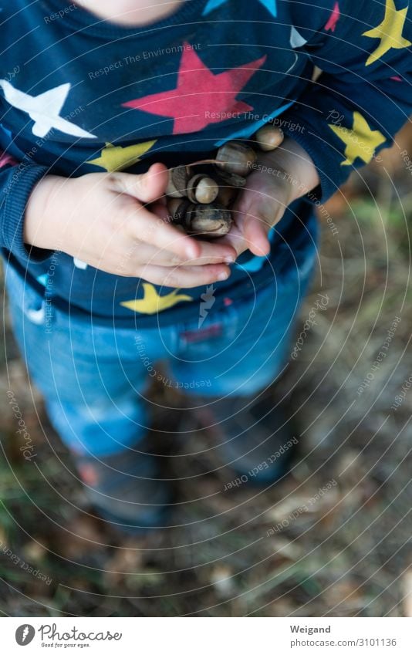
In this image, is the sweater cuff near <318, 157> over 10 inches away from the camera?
Yes.
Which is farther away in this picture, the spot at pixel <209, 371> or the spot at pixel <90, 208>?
spot at pixel <209, 371>
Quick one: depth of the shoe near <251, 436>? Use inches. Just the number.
31.9
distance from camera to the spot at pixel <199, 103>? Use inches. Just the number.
22.9
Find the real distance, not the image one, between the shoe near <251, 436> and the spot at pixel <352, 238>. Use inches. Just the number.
10.5
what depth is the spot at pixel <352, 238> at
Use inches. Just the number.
37.5
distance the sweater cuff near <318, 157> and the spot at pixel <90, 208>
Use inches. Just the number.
6.8
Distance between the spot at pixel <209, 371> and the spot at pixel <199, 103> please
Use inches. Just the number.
10.0
